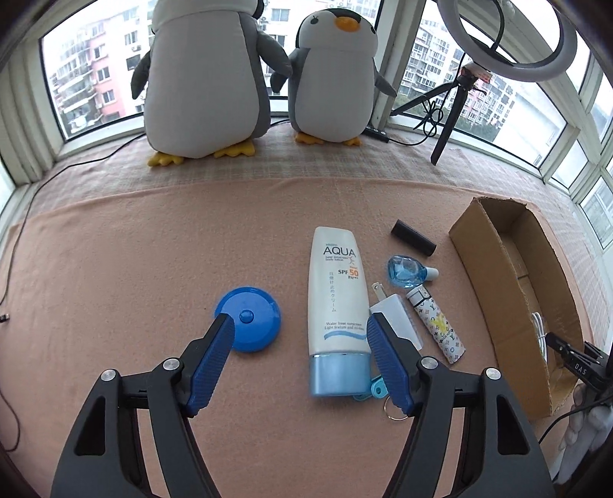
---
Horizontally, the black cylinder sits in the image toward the right.
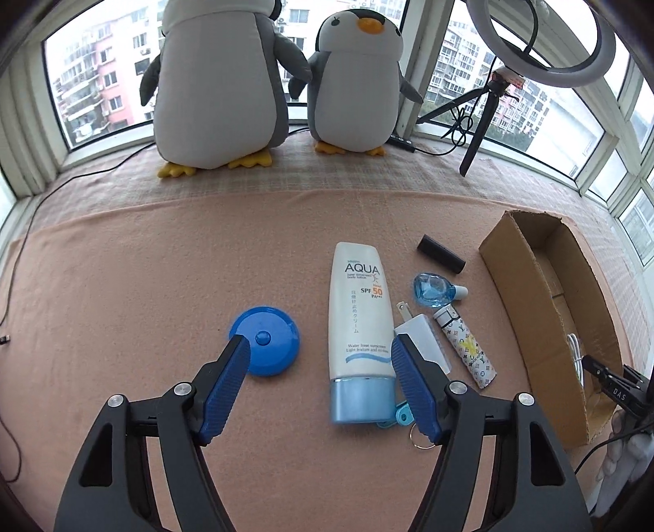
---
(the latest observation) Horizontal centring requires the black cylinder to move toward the left.
